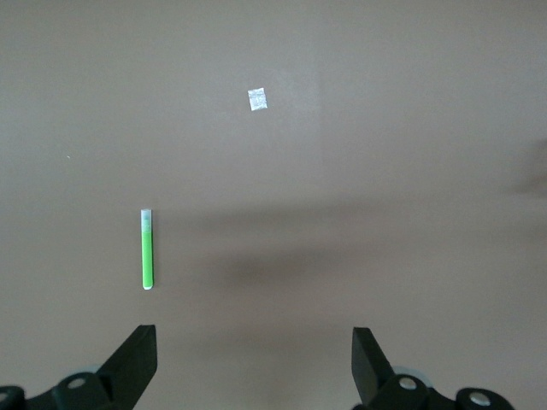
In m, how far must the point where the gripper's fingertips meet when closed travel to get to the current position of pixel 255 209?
0.36

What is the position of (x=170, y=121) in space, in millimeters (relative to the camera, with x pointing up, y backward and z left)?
(131, -497, 159)

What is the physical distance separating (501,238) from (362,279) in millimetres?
231

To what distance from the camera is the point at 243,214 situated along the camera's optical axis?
0.52 metres

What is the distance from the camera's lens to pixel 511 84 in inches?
19.12

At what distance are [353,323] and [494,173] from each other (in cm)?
32.6

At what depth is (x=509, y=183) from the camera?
512 millimetres

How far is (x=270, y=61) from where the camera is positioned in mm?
482

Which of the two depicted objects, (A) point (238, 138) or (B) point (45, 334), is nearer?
(A) point (238, 138)

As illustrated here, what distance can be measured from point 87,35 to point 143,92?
0.11m

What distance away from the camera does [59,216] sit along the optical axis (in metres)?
0.52

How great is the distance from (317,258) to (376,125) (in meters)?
0.22

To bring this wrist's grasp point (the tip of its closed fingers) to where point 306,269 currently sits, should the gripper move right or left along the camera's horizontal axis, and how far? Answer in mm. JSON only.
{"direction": "right", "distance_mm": 59}

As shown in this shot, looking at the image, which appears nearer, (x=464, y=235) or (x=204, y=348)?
(x=464, y=235)

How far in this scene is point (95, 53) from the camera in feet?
1.57

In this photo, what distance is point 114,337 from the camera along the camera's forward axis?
0.56m

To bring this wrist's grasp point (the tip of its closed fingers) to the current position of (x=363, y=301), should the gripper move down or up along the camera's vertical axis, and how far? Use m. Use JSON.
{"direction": "down", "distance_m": 0.092}

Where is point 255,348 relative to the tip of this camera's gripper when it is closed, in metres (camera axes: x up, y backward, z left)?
(-0.177, -0.398, 0.024)

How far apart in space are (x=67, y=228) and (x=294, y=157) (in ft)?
1.24

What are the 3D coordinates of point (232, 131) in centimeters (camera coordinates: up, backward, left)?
(11.6, -50.0, 6.7)

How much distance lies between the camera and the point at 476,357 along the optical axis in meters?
0.56

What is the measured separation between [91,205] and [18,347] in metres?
0.29

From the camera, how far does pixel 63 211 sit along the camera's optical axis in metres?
0.52

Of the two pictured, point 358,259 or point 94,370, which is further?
point 94,370

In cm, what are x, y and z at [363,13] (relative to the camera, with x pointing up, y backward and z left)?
(28.0, -46.9, -12.5)
